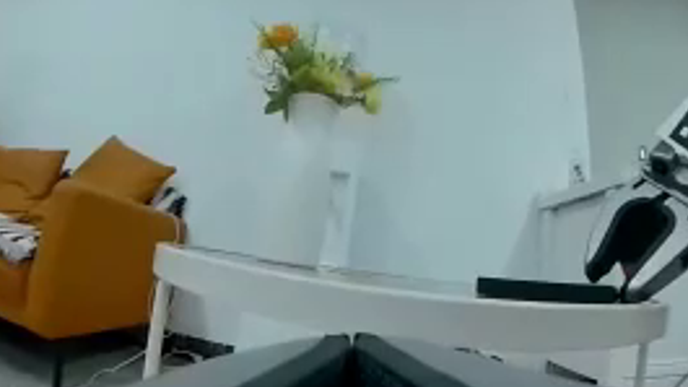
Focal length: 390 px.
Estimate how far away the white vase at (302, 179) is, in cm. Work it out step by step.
True size ~ 8.5 cm
Endpoints: (266, 175), (328, 182)
Size in pixels = sqrt((328 - 266)**2 + (182 - 175)**2) = 62 px
Depth = focal length * true size / size in pixels = 390 * 8.5 / 62 = 53.5 cm
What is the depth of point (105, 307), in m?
0.973
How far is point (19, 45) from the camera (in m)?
1.817
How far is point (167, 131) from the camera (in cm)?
162.4
